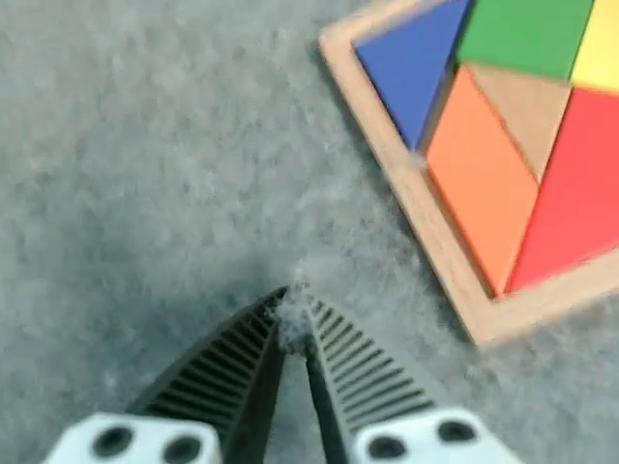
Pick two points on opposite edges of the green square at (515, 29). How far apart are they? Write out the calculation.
Actual size ≈ 3.5 cm
Endpoints: (469, 21), (579, 40)
Size in pixels = √((579 - 469)² + (40 - 21)²) = 112 px
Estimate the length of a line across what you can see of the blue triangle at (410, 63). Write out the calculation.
Actual size ≈ 3.4 cm
Endpoints: (355, 44), (442, 75)
Size in pixels = √((442 - 355)² + (75 - 44)²) = 92 px
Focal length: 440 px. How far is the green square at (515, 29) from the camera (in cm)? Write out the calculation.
Distance from the camera = focal length · actual size / size in pixels = 440 · 3.5 / 112 = 13.8 cm
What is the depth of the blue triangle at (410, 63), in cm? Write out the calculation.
Distance from the camera = focal length · actual size / size in pixels = 440 · 3.4 / 92 = 16.3 cm
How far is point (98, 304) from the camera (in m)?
0.172
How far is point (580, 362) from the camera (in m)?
0.126
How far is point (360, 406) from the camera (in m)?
0.084
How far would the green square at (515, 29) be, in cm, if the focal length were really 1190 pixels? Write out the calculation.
Distance from the camera = focal length · actual size / size in pixels = 1190 · 3.5 / 112 = 37.2 cm
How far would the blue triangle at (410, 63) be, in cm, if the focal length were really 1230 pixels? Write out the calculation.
Distance from the camera = focal length · actual size / size in pixels = 1230 · 3.4 / 92 = 45.5 cm
